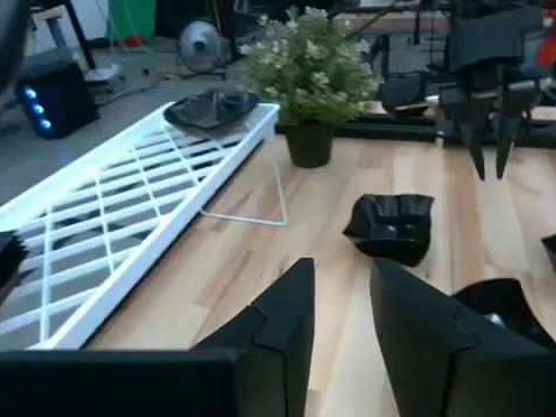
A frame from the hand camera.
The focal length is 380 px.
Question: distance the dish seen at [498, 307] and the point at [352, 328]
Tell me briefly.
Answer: Best guess: 13.2 cm.

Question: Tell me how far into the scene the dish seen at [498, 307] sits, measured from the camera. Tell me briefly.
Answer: It's roughly 24.6 cm from the lens.

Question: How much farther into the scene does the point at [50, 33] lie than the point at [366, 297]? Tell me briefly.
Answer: Around 306.9 cm deeper.

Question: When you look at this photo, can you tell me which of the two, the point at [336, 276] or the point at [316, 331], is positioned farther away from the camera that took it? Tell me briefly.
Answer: The point at [336, 276], it's more distant.

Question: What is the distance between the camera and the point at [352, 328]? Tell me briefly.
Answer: 33.9 cm from the camera.

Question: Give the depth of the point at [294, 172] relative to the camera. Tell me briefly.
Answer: Roughly 59.7 cm from the viewpoint.

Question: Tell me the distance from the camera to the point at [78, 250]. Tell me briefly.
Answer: It's about 24.6 cm away.

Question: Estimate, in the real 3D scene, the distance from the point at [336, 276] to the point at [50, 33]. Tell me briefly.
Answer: Straight line: 399.1 cm.

